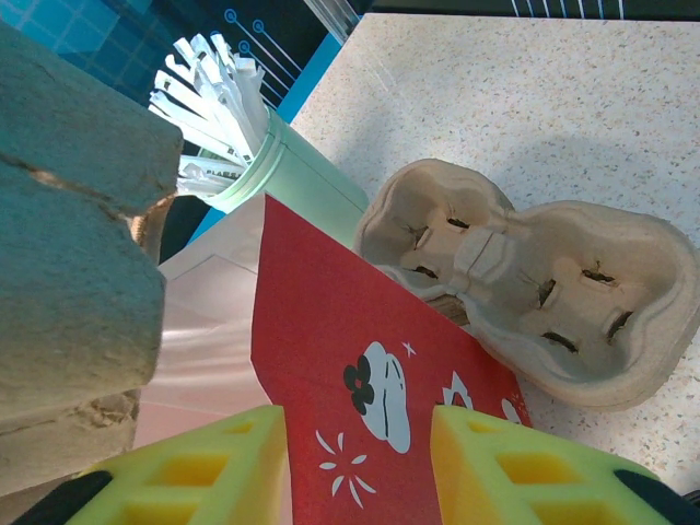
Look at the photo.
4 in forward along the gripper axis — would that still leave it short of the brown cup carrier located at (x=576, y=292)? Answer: yes
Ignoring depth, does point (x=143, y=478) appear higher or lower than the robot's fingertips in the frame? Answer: Point (x=143, y=478) is lower in the frame.
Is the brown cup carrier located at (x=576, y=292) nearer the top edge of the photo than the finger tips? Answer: Yes.
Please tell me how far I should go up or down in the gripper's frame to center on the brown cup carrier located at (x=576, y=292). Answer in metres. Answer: The up/down move of the end effector in its own frame that lines it up with the brown cup carrier located at (x=576, y=292) is 0.06 m down.
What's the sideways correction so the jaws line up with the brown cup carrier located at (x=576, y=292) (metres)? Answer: The side offset from the fingertips to the brown cup carrier located at (x=576, y=292) works out to 0.14 m right.
